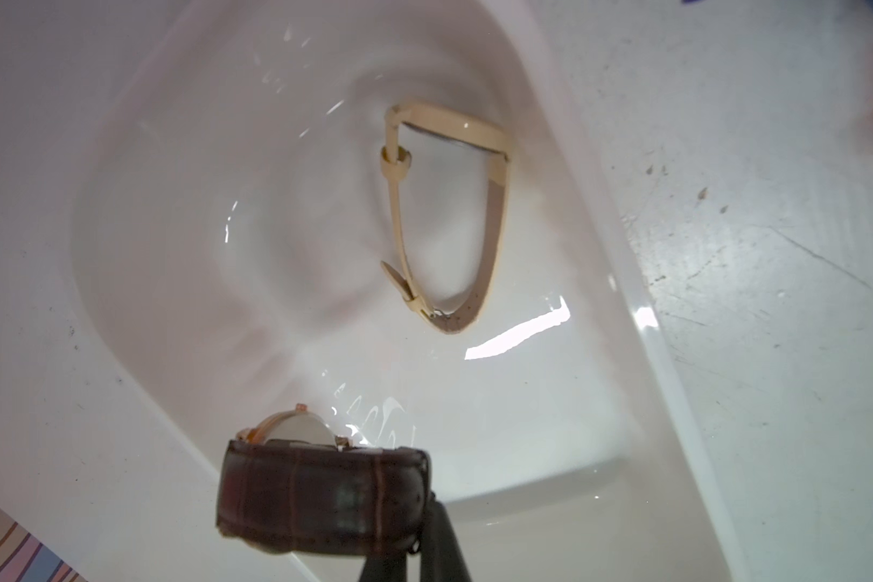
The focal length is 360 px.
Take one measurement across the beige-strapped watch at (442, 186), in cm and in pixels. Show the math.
Real size ≈ 8.4 cm
Edges: (430, 324), (449, 109)
Apparent size = √((449 − 430)² + (324 − 109)²) = 216 px
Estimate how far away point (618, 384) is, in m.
0.17
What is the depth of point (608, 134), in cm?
12.7
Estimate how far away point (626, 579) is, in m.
0.16
